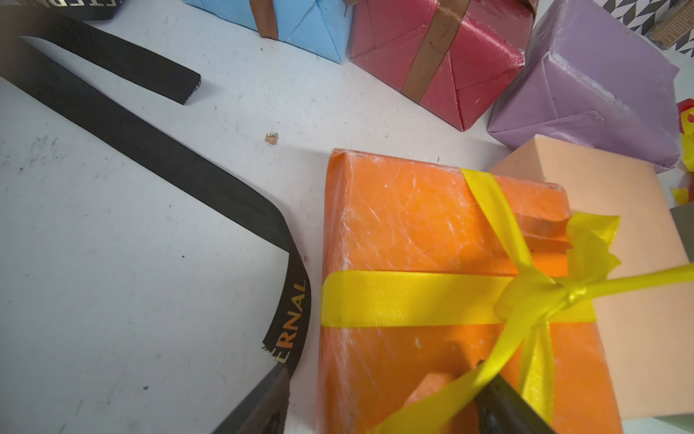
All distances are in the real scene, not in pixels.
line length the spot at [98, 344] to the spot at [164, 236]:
60 mm
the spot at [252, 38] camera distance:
219 mm
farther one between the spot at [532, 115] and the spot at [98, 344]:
the spot at [532, 115]
